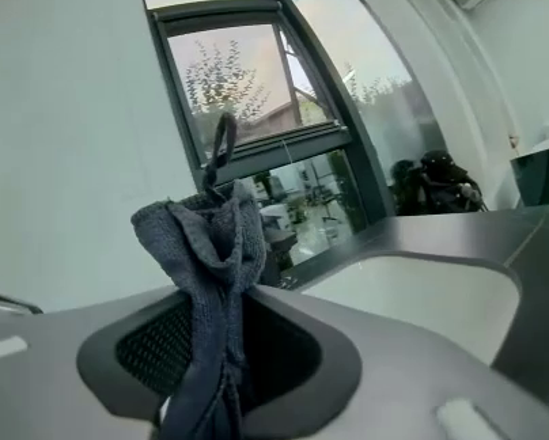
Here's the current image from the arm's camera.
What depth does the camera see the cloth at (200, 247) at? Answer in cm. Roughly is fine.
It's 8cm away.
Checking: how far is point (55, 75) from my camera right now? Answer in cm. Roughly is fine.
It's roughly 28cm from the lens.
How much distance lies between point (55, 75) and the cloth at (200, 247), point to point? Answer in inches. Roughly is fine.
29in or so.
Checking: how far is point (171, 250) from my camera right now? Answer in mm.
It's about 82mm away.
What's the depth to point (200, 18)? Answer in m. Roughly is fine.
About 0.68m.
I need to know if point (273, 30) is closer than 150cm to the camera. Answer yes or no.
Yes.
